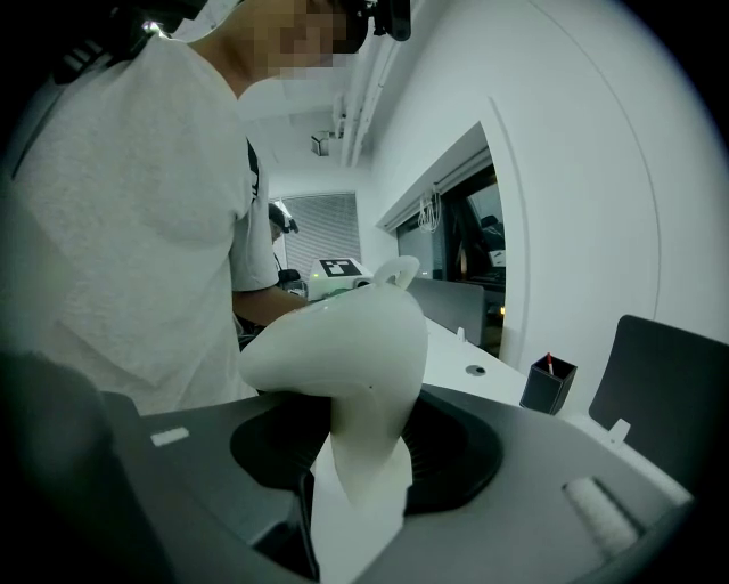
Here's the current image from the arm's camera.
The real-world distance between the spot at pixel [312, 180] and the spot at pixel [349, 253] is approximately 45.2 inches.
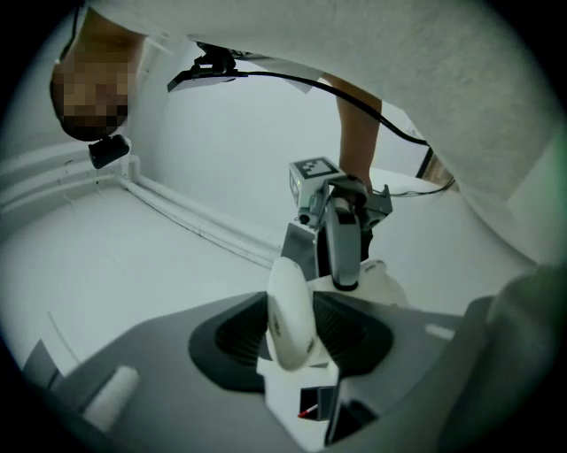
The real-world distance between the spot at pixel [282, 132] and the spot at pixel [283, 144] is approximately 3.4 inches.
